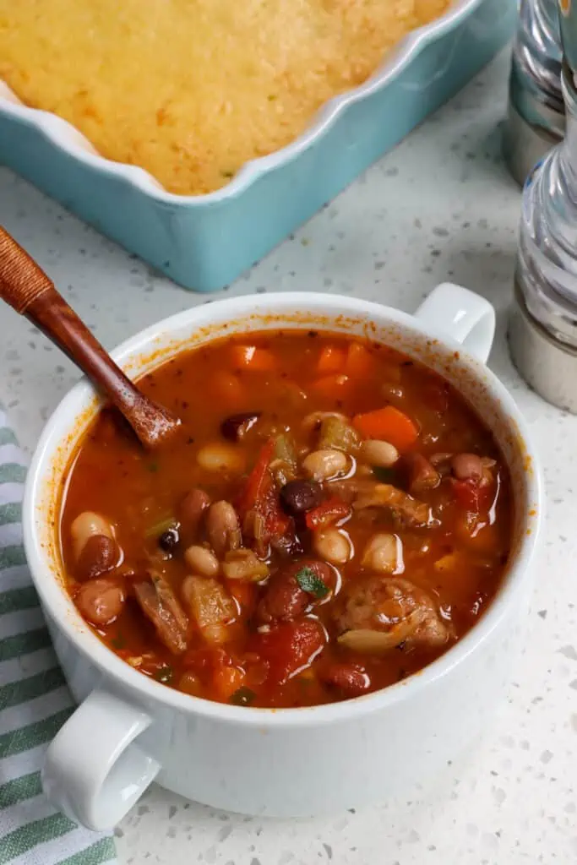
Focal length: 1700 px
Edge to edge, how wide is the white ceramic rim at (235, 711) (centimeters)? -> 12.4
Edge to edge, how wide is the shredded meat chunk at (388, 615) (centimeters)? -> 1.7
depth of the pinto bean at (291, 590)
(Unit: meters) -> 0.415
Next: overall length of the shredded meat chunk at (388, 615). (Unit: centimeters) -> 2.6
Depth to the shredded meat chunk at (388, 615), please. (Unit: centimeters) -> 40.8
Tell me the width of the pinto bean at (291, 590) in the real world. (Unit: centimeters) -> 1.1
